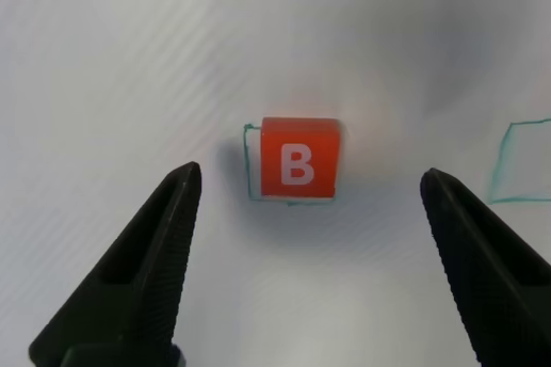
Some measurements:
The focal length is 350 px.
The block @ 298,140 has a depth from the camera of 130 mm.
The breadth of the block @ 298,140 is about 30 mm.
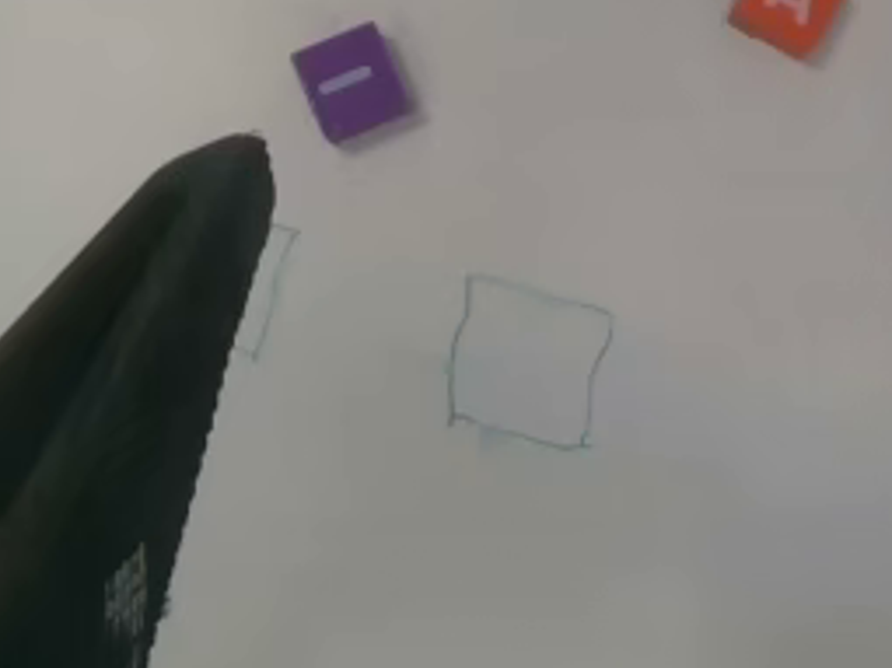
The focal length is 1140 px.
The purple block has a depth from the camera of 367 mm.
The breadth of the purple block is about 29 mm.
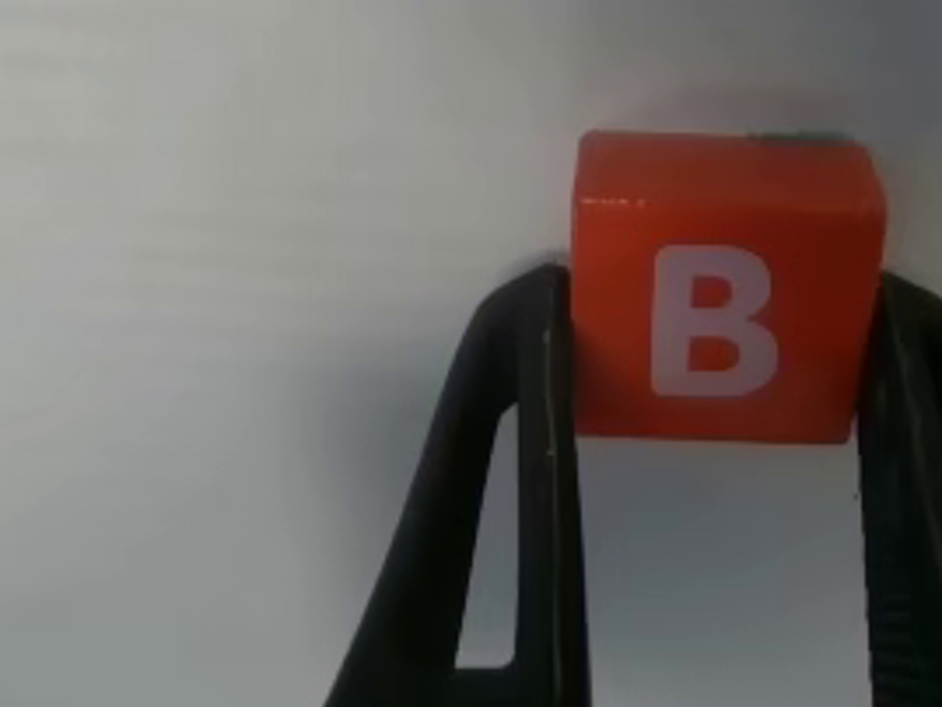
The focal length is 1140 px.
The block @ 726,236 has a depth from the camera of 109 mm.
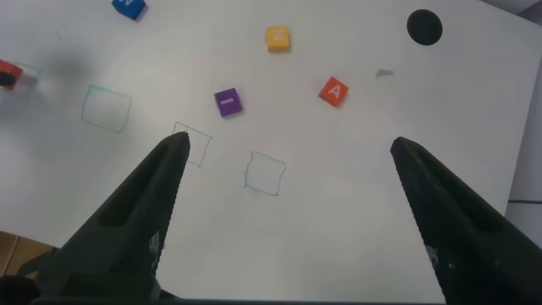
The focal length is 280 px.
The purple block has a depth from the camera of 366 mm.
